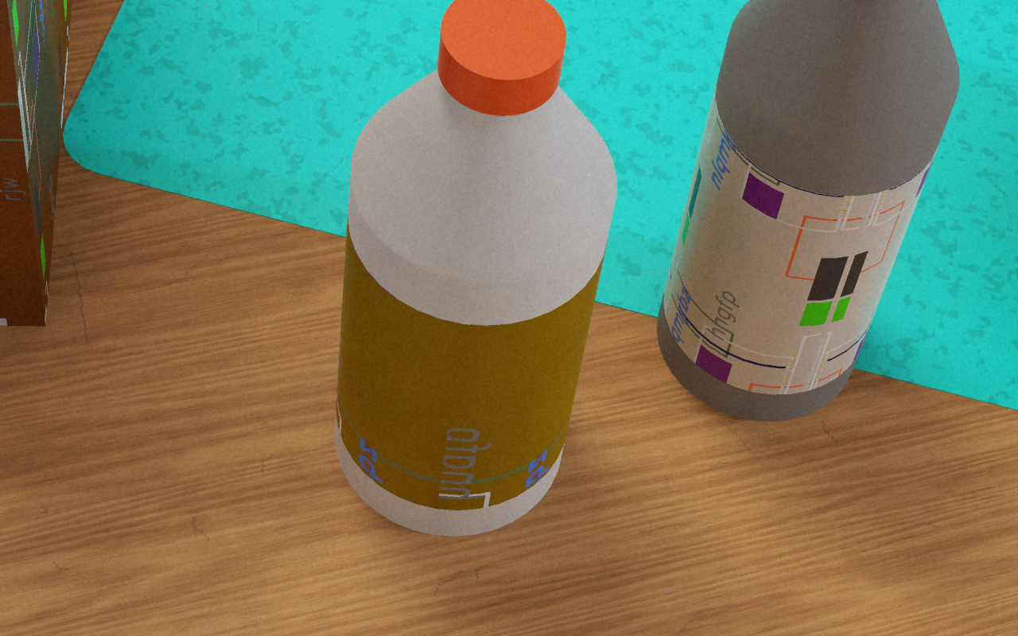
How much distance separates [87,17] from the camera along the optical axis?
782 mm

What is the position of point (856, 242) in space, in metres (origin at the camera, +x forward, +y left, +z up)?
(0.641, -0.096, 0.021)

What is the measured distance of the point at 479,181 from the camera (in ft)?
1.86

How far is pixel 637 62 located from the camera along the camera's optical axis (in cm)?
79.3

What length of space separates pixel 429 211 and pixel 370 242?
0.91 inches

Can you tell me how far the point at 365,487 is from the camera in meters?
0.68

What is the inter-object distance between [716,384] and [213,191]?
173mm

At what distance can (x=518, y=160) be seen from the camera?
0.57m

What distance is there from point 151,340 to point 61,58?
0.342 feet

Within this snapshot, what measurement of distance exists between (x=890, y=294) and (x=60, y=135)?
0.27 meters

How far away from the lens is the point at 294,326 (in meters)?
0.72

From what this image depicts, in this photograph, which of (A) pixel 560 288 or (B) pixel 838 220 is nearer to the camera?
(A) pixel 560 288

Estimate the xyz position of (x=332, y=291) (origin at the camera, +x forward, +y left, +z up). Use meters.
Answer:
(0.726, 0.055, 0.008)

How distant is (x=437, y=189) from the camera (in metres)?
0.57

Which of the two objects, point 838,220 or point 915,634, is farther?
point 915,634

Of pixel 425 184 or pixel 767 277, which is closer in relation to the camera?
pixel 425 184

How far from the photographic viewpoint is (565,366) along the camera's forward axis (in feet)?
2.07
